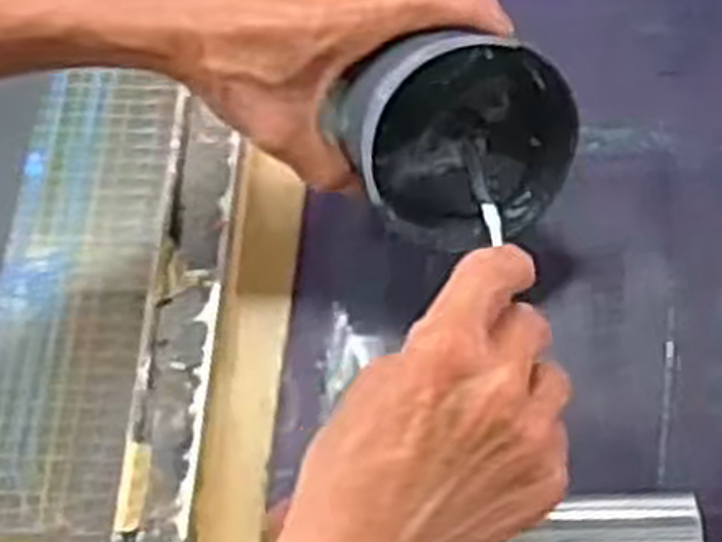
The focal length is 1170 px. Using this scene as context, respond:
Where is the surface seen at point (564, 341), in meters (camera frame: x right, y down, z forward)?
(0.114, 0.039, 0.637)

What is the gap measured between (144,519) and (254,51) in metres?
0.248

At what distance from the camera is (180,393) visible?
0.641 m

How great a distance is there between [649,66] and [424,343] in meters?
0.402

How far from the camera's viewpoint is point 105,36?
0.540 metres

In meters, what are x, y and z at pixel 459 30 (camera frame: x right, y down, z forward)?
(0.046, -0.109, 0.531)

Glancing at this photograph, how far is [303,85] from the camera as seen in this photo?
546 millimetres

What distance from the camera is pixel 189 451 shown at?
24.76 inches

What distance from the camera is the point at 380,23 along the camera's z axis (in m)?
0.527

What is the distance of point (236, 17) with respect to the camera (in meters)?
0.540

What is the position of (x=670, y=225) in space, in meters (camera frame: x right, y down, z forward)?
(0.182, -0.027, 0.666)

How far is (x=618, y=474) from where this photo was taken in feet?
1.988

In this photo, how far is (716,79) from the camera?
2.293 ft

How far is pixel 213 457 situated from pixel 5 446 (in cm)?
12.3

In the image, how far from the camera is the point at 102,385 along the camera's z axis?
0.684m

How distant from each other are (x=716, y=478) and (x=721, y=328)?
0.283ft
